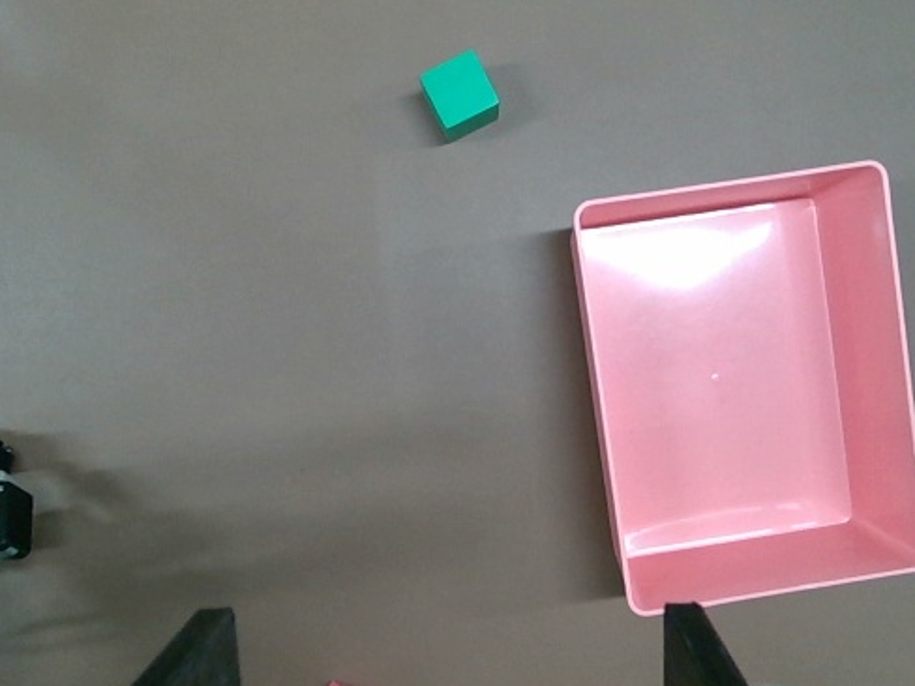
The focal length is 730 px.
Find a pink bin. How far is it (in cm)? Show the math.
Pixel: (887, 366)
Edges: (725, 183), (783, 593)
Apparent size = sqrt((783 - 725)**2 + (593 - 183)**2) = 414 px
Real size ~ 32.8 cm
Depth = focal length * real size / apparent size = 730 * 32.8 / 414 = 57.8 cm
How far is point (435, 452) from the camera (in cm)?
64.9
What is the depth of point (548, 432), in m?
0.650
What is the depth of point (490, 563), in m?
0.656
